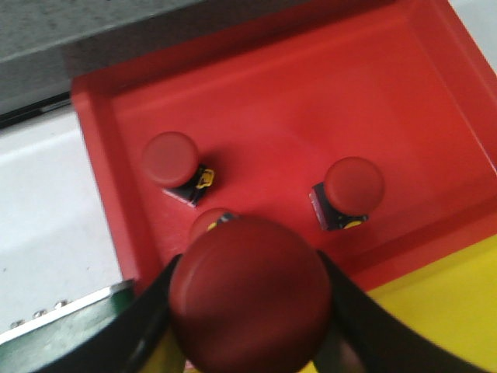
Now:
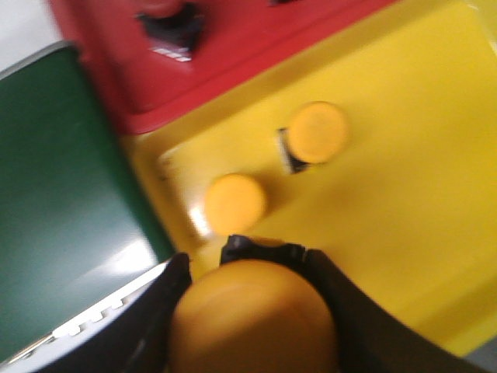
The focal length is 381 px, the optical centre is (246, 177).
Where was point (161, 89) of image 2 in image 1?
hidden
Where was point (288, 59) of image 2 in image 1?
hidden
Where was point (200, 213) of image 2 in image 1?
out of view
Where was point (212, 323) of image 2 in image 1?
moved
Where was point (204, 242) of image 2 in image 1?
out of view
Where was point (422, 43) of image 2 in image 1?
[493, 288]
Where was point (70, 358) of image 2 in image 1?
on the gripper
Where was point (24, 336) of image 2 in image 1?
out of view
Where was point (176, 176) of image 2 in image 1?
out of view
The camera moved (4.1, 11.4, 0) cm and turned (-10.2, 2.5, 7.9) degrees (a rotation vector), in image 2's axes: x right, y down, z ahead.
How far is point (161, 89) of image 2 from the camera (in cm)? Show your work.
Match in image 1: hidden, so can't triangulate
Estimated depth ~ 30.5 cm
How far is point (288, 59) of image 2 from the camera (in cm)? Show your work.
Match in image 1: hidden, so can't triangulate
Estimated depth ~ 28.0 cm
